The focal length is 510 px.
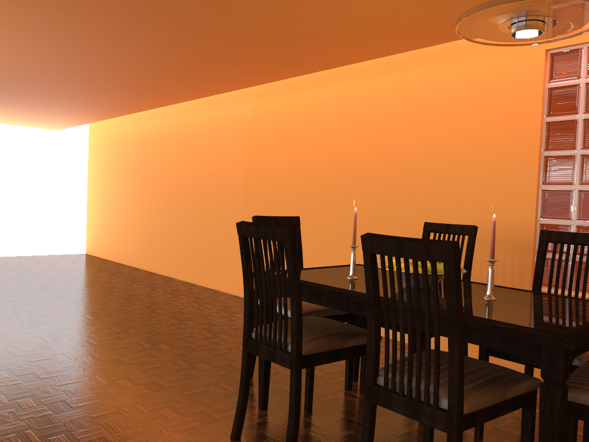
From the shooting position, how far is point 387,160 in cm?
339

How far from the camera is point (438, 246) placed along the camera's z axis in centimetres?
120

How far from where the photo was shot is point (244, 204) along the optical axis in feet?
14.9

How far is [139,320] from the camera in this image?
3.58 metres

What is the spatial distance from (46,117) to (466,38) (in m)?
5.28

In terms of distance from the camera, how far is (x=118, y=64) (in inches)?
130

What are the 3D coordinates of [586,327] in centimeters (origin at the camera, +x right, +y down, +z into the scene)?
(78, 28, 136)

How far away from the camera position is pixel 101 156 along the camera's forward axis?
6.96 metres

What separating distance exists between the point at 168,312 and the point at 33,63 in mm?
1955

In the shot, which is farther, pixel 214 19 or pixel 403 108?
pixel 403 108

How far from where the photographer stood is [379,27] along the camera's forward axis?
2407mm

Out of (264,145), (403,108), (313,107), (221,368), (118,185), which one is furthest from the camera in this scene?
(118,185)

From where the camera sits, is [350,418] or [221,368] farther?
[221,368]

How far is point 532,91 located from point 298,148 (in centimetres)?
182

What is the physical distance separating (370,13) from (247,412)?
70.2 inches

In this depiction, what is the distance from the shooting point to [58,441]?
180cm

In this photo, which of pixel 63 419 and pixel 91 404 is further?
pixel 91 404

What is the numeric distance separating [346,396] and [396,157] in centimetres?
163

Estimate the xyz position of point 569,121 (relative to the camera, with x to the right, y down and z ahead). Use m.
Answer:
(1.38, -0.50, 2.57)

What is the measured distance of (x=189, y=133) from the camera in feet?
17.2

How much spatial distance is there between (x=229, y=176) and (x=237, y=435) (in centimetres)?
313

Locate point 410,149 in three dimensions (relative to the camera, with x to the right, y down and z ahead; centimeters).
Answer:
(74, -45, 325)

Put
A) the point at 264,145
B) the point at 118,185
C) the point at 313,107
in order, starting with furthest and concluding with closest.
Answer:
the point at 118,185 > the point at 264,145 > the point at 313,107
